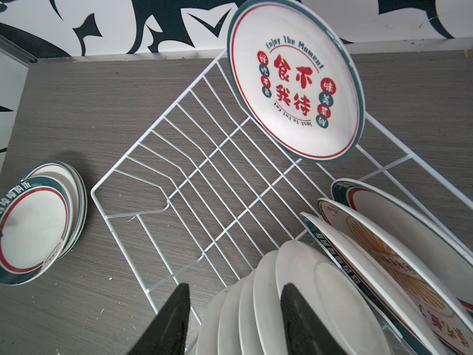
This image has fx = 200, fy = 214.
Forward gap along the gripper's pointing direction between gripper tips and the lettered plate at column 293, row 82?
About 7 inches
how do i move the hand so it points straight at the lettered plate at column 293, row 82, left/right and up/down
Right: 2 inches; up: 3 inches
